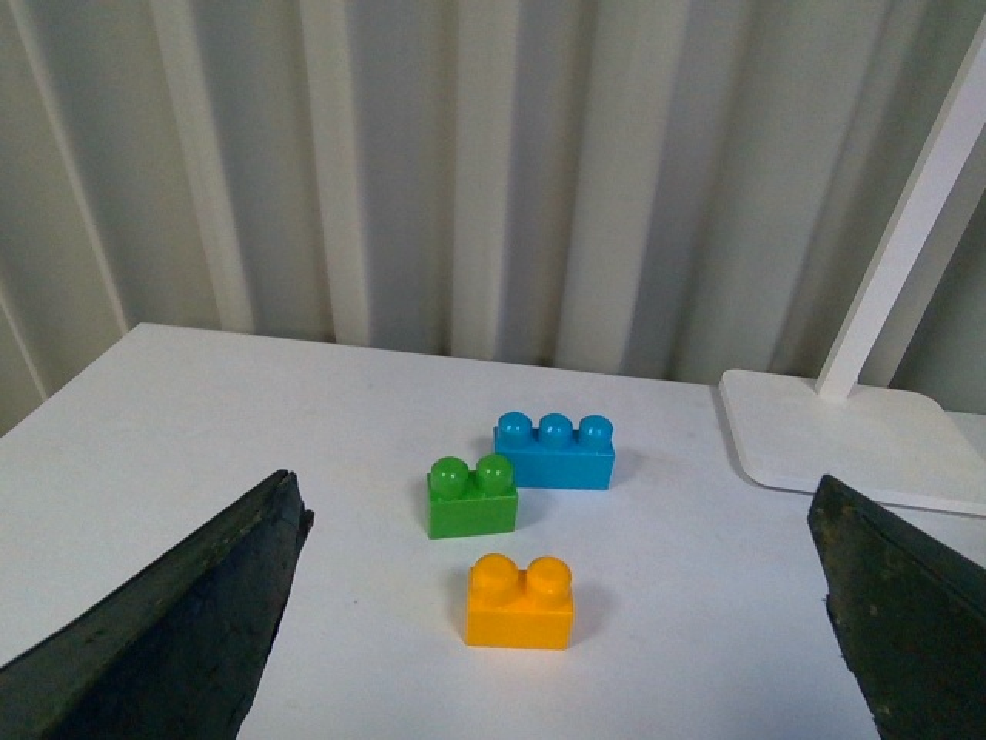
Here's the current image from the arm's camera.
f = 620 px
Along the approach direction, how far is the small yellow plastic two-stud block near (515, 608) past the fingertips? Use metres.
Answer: 0.169m
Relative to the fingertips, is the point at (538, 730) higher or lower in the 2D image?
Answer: lower
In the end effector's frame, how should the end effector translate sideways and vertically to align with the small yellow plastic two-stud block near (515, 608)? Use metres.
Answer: 0.006m to the right; 0.229m down
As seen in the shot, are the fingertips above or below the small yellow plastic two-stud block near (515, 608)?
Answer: above
